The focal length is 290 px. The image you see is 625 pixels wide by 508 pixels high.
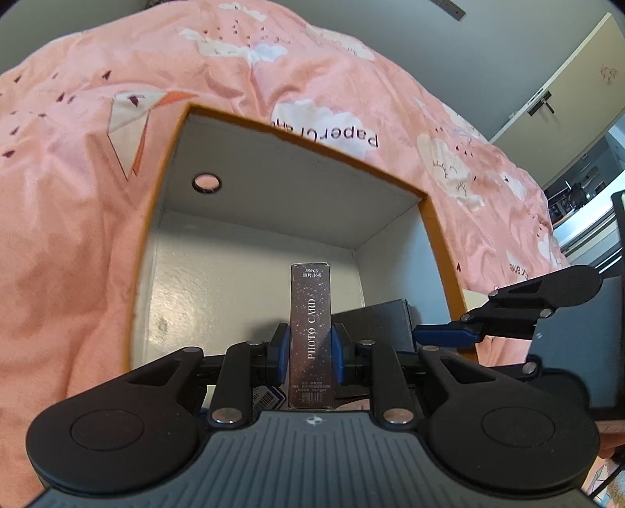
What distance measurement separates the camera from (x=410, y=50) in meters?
1.420

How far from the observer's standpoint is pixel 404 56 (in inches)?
57.68

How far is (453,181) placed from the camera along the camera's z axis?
55.8 cm

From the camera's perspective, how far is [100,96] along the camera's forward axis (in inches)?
7.75

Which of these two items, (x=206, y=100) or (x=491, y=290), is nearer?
(x=206, y=100)

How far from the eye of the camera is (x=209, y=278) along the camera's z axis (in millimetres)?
228

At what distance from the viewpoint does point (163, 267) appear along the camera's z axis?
0.211 meters

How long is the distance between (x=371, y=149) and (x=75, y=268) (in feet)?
1.210

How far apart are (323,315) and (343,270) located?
0.498ft

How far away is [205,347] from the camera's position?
0.658 ft

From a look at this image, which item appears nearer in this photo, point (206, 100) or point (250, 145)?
point (250, 145)

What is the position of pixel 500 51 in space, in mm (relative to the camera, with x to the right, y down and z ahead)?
(1239, -1386, 1240)

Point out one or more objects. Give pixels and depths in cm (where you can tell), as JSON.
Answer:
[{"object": "orange box", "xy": [168, 164]}, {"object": "photo card box", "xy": [311, 335], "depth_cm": 14.8}]

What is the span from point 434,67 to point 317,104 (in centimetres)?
168.9

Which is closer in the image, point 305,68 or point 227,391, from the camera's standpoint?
point 227,391

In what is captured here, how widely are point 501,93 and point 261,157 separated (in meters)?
2.165

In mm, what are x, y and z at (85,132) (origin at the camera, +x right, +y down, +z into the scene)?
(-184, -104, 165)

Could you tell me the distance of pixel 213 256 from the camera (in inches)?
9.36
